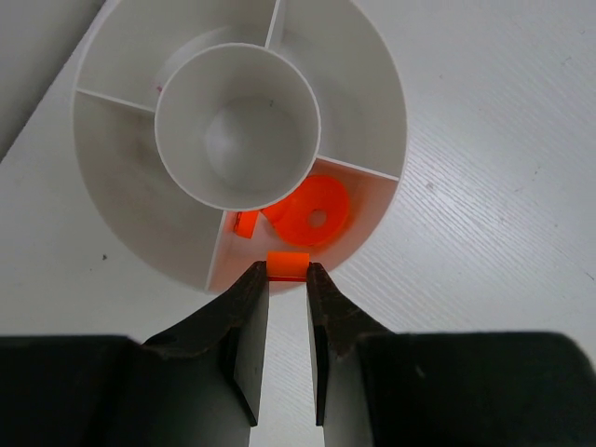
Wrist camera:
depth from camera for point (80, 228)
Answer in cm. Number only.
25.3
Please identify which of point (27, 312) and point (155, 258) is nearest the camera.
point (155, 258)
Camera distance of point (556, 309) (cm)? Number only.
28.6
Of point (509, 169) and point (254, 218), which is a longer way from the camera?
point (509, 169)
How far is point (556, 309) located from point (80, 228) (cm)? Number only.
36.4
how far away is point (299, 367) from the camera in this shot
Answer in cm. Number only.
28.0
